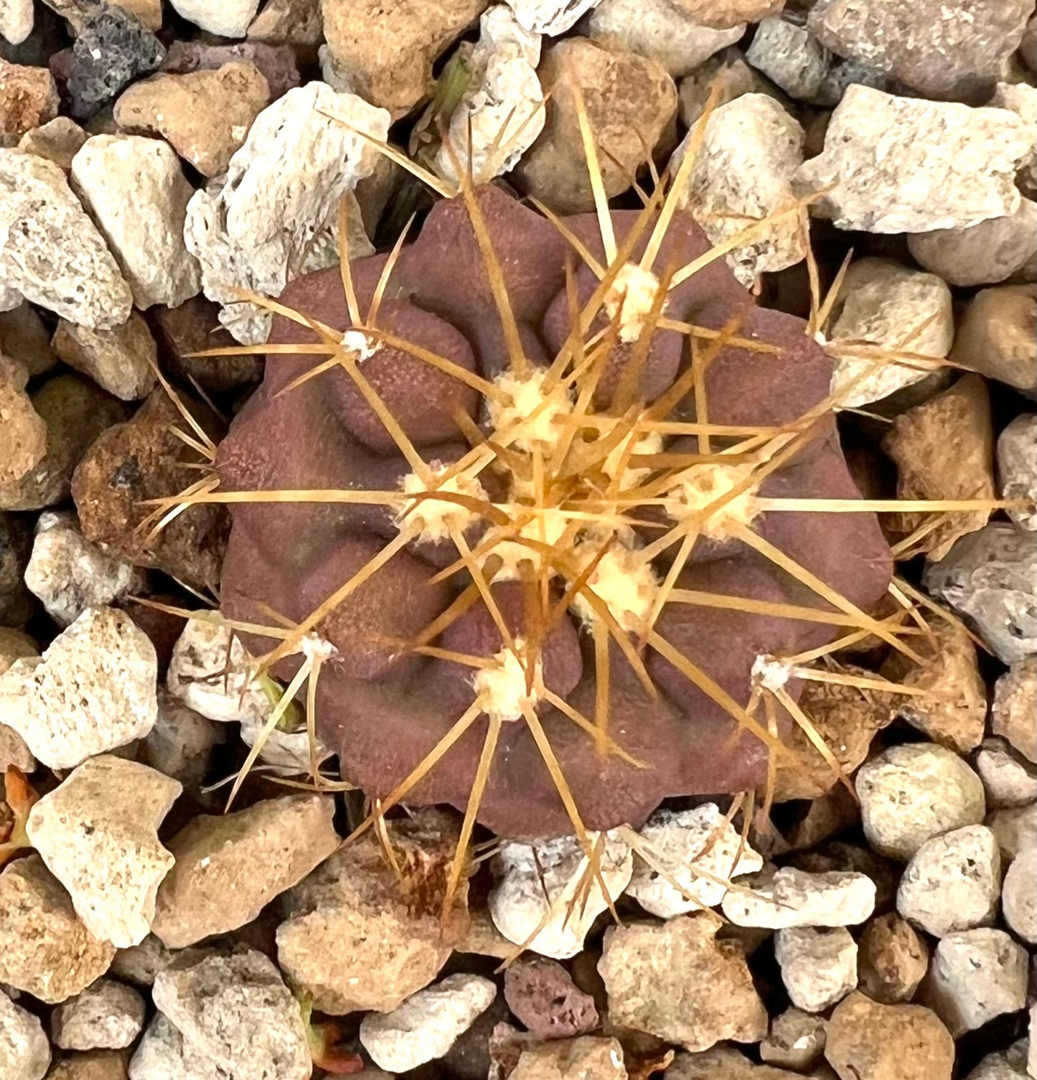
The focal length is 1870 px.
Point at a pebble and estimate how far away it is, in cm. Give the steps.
Position in the image: (281, 199)
Opposite edges: (220, 318), (346, 95)
Size in the image = sqrt((346 - 220)^2 + (318 - 95)^2) = 256 px
Actual size ≈ 1.5 cm
Distance = focal length * actual size / size in the image = 1870 * 1.5 / 256 = 11.0 cm
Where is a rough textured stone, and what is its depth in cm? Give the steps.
Position in the image: (914, 164)
Opposite edges: (799, 168), (1022, 158)
Size in the image = sqrt((1022 - 799)^2 + (168 - 158)^2) = 223 px
Actual size ≈ 1.4 cm
Distance = focal length * actual size / size in the image = 1870 * 1.4 / 223 = 11.7 cm
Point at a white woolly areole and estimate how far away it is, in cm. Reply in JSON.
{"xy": [709, 493], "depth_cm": 9.4}
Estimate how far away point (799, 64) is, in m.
0.122
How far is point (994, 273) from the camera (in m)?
0.122
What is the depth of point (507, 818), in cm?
10.2
